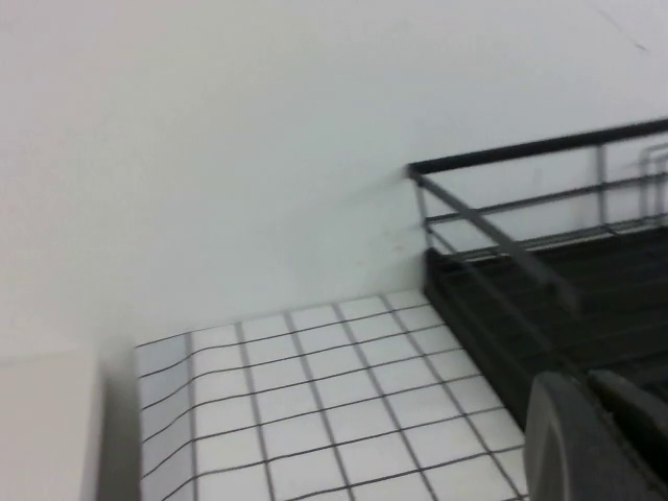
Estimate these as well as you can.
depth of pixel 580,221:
24.8 inches
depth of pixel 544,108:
22.2 inches
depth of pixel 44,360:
21.3 inches
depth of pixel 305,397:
18.5 inches
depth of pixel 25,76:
17.8 inches
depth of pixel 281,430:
17.3 inches
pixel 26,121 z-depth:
18.2 inches
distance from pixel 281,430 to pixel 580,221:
14.6 inches
